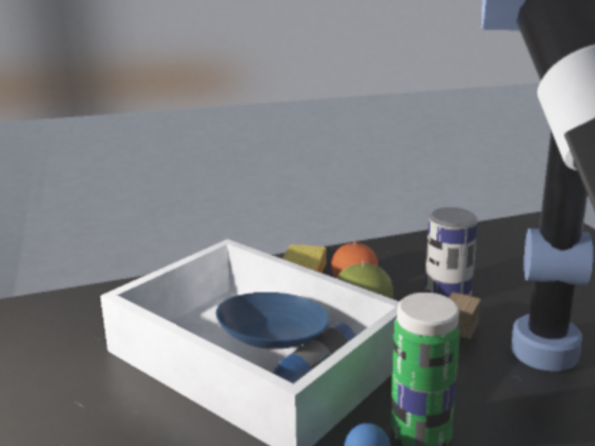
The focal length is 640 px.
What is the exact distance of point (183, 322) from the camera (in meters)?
0.865

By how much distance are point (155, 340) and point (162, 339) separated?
0.015m

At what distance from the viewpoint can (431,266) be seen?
88.3cm

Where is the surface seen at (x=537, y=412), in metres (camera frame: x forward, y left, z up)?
(0.680, -0.255, -0.202)

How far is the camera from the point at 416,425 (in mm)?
619

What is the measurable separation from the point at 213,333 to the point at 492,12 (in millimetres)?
591

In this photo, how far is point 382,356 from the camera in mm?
723

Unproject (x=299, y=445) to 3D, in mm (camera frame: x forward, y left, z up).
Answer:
(634, -3, -212)

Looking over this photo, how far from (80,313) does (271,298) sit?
26.8 cm

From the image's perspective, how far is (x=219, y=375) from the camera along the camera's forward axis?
0.677 metres

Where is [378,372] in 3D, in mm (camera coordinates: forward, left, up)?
(724, -91, -166)

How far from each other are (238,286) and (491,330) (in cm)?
35.1

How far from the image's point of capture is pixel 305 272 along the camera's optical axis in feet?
2.715

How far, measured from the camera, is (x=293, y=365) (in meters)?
0.699

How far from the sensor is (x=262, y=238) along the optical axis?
9.382ft

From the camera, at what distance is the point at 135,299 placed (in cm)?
81.4
